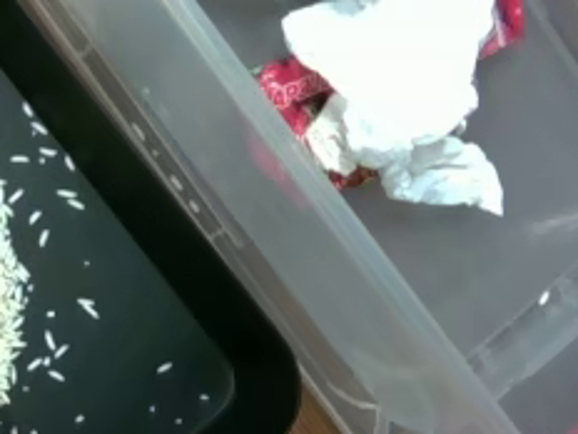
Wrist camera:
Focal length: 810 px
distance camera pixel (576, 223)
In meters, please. It's 0.37 meters away.
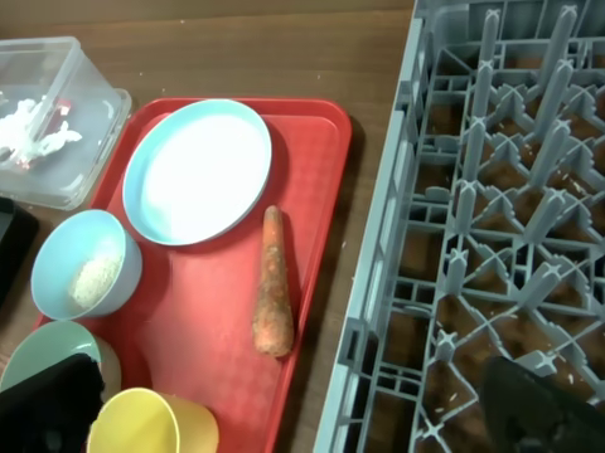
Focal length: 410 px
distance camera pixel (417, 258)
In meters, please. It's 0.36 meters away.
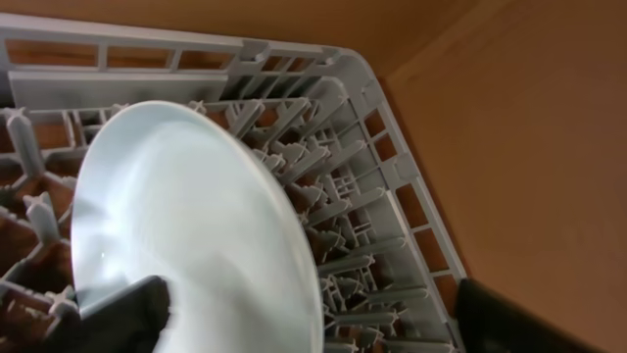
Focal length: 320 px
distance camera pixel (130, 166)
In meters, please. It's 0.17 meters away.
